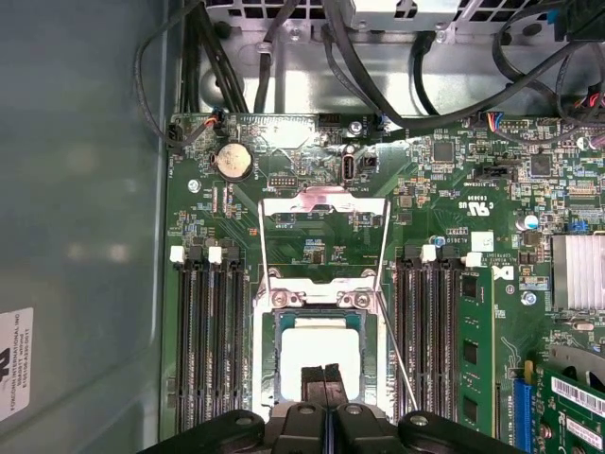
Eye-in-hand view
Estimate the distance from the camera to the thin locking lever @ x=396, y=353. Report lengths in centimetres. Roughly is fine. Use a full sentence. The thin locking lever @ x=396, y=353 lies at roughly 21 centimeters from the camera.
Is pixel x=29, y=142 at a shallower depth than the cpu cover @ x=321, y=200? Yes
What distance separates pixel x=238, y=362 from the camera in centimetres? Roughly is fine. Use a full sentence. The distance from the camera to pixel x=238, y=362 comes out to 21 centimeters.
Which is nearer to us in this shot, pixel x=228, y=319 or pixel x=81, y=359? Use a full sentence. Of pixel x=228, y=319 and pixel x=81, y=359, the lower depth value goes to pixel x=81, y=359.
